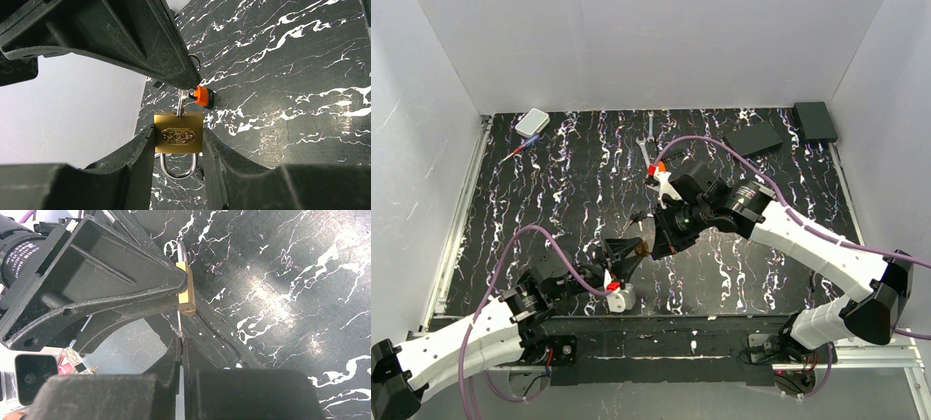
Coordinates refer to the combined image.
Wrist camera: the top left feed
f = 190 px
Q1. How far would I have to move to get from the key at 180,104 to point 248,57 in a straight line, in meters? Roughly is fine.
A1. 0.30 meters.

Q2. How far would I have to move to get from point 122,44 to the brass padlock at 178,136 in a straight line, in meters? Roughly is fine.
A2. 0.07 meters.

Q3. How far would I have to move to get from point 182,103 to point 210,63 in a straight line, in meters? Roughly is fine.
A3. 0.37 meters.

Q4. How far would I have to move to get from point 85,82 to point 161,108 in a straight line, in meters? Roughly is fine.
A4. 0.31 meters.

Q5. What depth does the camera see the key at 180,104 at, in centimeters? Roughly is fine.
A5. 14 centimeters.

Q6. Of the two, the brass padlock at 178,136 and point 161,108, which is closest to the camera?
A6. The brass padlock at 178,136.

